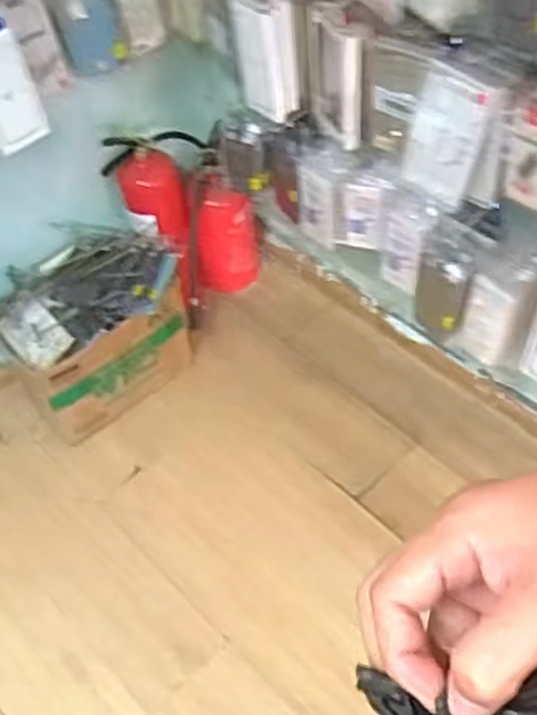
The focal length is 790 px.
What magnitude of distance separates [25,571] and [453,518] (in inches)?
54.53

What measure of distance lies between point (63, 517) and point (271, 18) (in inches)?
39.57

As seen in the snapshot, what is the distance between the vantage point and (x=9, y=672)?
138.4 cm

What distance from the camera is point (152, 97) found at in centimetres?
177.6

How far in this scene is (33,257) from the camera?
5.450 feet

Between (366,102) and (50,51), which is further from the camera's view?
(50,51)

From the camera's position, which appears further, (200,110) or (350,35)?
(200,110)

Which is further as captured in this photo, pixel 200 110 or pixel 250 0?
pixel 200 110

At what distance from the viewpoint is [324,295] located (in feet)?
6.193

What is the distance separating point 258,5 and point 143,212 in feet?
1.814

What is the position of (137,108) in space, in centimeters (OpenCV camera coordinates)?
(-28.6, -53.9, 177.8)

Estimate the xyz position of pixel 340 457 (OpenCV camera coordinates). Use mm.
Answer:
(149, 209, 1615)

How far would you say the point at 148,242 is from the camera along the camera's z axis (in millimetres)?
1719

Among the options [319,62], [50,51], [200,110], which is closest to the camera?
[319,62]

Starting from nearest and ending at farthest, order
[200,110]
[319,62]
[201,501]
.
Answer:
1. [319,62]
2. [201,501]
3. [200,110]

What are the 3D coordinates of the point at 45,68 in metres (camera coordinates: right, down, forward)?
(-0.395, -0.506, 1.444)

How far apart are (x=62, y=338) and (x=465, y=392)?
2.771ft

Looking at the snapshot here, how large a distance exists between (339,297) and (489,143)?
771 millimetres

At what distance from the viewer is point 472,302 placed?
1.274 meters

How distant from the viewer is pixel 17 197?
1.589m

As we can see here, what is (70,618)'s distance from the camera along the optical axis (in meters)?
1.447

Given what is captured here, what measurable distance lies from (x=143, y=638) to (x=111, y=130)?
101.2 centimetres

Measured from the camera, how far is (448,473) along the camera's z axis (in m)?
1.578
